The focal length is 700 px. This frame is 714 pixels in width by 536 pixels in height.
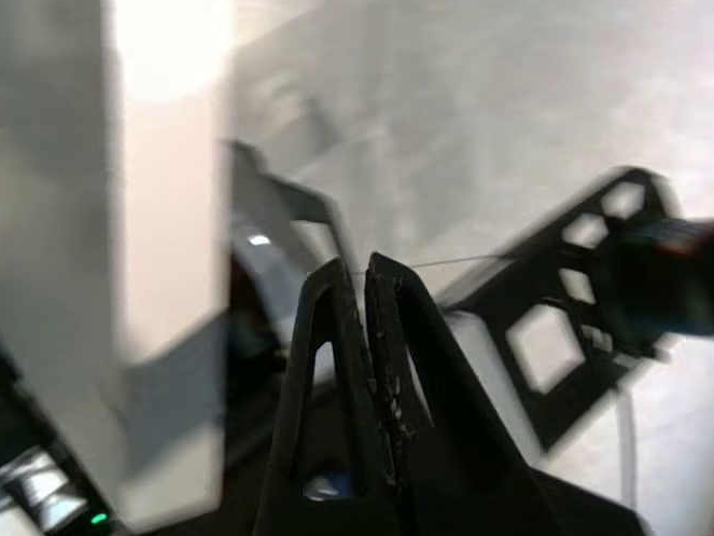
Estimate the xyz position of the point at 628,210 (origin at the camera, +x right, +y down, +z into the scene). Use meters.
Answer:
(0.191, -0.039, 0.517)

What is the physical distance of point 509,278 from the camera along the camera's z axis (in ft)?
1.550

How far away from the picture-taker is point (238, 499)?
0.387 m

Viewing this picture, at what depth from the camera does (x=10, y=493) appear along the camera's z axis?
604 millimetres

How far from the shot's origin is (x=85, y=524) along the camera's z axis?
64.5cm

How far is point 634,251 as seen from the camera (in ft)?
1.580

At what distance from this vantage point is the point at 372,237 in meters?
1.145

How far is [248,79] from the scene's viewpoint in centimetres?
96.4

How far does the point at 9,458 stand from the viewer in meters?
0.595

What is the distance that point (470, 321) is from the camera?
1.493 ft
